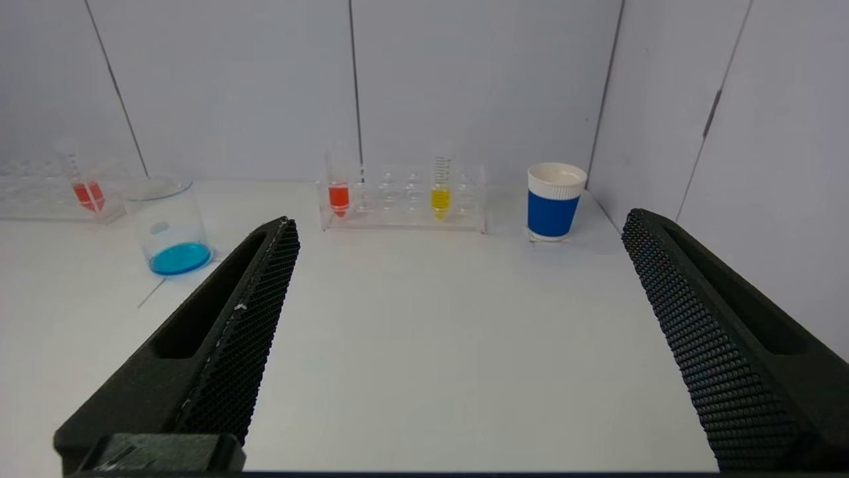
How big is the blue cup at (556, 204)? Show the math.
Actual span ~ 10.9 cm
Endpoints: (556, 241), (557, 163)
Span in pixels = sqrt((557 - 556)**2 + (241 - 163)**2) = 78 px
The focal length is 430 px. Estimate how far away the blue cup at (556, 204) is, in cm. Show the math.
Distance from the camera = focal length * actual span / span in pixels = 430 * 10.9 / 78 = 60.1 cm
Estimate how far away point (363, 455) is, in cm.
32.7
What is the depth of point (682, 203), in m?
0.462
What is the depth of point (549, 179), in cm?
59.4
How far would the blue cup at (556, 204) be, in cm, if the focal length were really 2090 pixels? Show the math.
Distance from the camera = focal length * actual span / span in pixels = 2090 * 10.9 / 78 = 292.1 cm
